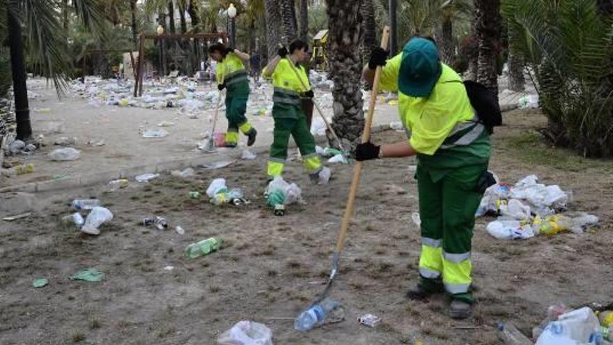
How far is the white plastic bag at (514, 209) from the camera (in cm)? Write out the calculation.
Endpoints: (500, 208), (531, 212)
Physical size ≈ 28.6 cm
Size in the image = sqrt((531 - 500)^2 + (212 - 208)^2) = 31 px
Focal length ≈ 630 px
Depth = focal length * physical size / size in the image = 630 * 28.6 / 31 = 581.2 cm
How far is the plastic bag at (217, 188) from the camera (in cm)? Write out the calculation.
Endpoints: (205, 191), (226, 182)
Physical size ≈ 24.7 cm
Size in the image = sqrt((226 - 205)^2 + (191 - 182)^2) = 23 px
Depth = focal length * physical size / size in the image = 630 * 24.7 / 23 = 676.6 cm
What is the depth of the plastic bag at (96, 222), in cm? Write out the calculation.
Endpoints: (106, 207), (86, 233)
Physical size ≈ 29.7 cm
Size in the image = sqrt((106 - 86)^2 + (233 - 207)^2) = 33 px
Depth = focal length * physical size / size in the image = 630 * 29.7 / 33 = 567.0 cm
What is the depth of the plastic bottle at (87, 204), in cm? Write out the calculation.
Endpoints: (71, 205), (101, 204)
Physical size ≈ 30.8 cm
Size in the image = sqrt((101 - 71)^2 + (205 - 204)^2) = 30 px
Depth = focal length * physical size / size in the image = 630 * 30.8 / 30 = 646.8 cm
